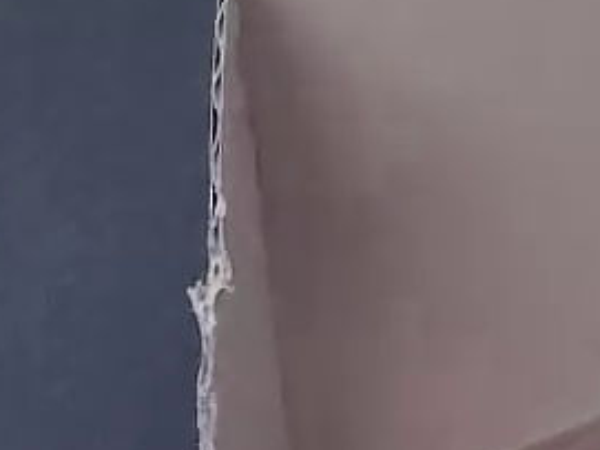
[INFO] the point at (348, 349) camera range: 22.4 cm.
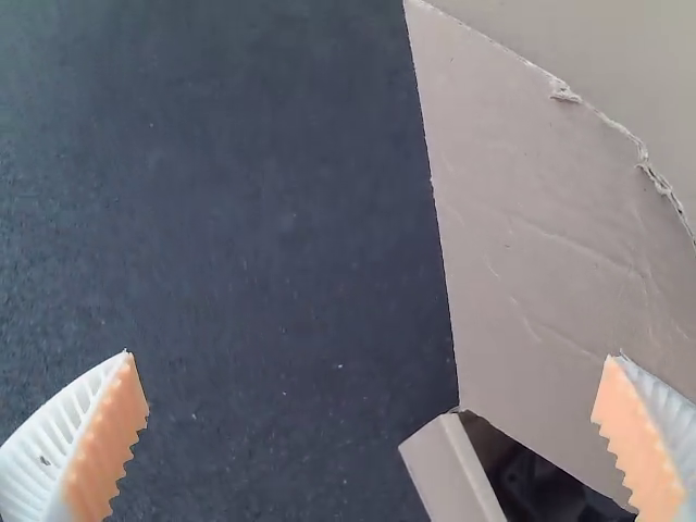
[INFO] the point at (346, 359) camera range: 27.8 cm.
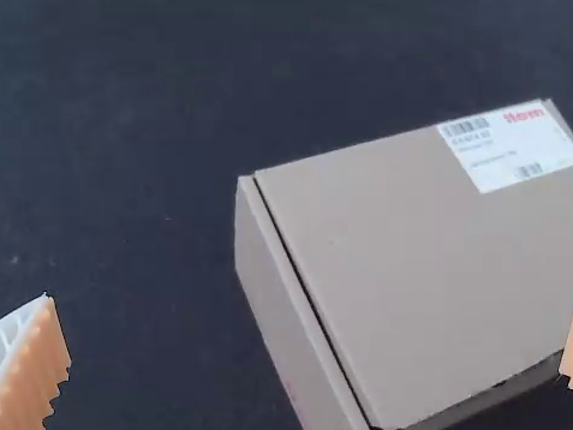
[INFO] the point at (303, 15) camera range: 47.3 cm.
